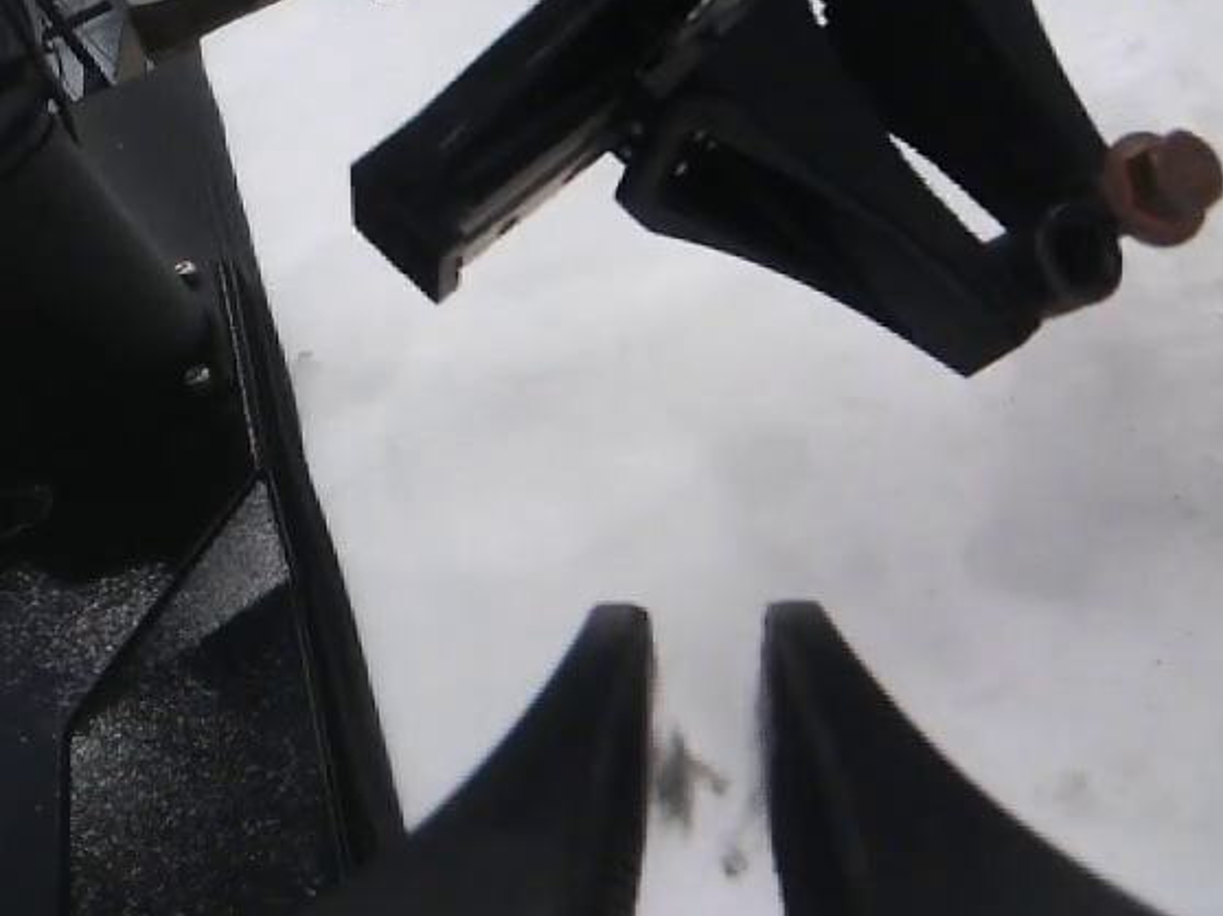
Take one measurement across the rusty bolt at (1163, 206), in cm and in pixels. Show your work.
True size ≈ 1.8 cm
Endpoints: (1160, 137), (1165, 244)
Apparent size = √((1165 - 1160)² + (244 - 137)²) = 107 px
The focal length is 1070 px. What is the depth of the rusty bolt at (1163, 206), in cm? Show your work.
Depth = focal length · true size / apparent size = 1070 · 1.8 / 107 = 18.0 cm
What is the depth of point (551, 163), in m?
0.17
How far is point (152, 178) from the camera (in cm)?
51.0
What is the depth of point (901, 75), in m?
0.21
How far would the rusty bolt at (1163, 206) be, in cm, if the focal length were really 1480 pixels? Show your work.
Depth = focal length · true size / apparent size = 1480 · 1.8 / 107 = 24.9 cm
